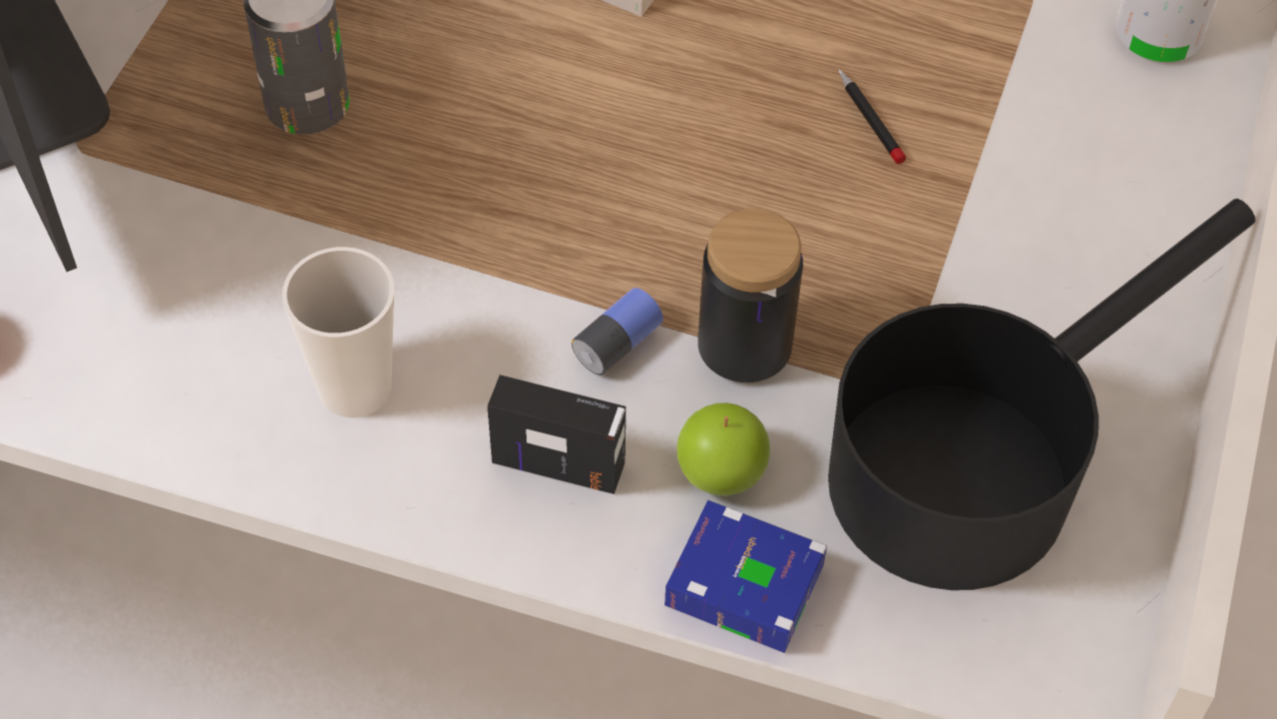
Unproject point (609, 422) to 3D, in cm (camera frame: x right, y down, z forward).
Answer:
(-1.9, 4.2, 136.2)

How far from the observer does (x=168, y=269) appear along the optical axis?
4.985ft

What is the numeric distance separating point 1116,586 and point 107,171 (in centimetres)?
80.2

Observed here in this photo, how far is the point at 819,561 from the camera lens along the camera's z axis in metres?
1.36

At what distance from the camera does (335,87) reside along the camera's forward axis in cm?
156.6

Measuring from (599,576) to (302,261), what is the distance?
289mm

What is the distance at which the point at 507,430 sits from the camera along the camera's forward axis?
138.7cm

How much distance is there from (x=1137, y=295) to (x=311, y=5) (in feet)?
2.04

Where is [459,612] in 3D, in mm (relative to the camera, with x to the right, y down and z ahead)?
(-189, 268, 2192)

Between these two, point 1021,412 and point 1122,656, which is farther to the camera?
point 1021,412

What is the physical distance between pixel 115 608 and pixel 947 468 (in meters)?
1.09

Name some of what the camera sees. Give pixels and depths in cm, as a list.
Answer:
- can (299,63): 152.3 cm
- pen (873,120): 159.9 cm

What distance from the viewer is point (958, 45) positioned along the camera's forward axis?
1657 mm

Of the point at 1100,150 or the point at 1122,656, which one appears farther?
the point at 1100,150

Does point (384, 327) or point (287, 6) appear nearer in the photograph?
point (384, 327)

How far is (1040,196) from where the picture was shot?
1.57 meters

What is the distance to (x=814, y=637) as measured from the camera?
1.36 metres

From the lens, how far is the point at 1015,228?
5.096 feet
